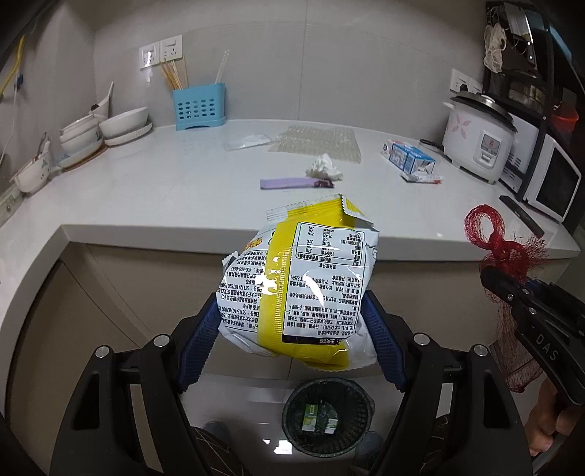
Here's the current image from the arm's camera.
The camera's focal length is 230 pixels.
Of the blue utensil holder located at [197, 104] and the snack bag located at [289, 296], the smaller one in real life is the snack bag.
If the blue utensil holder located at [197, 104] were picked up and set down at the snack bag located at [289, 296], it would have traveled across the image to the right.
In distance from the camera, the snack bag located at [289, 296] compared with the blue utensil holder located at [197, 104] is closer.
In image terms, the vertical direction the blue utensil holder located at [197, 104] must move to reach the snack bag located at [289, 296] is down.
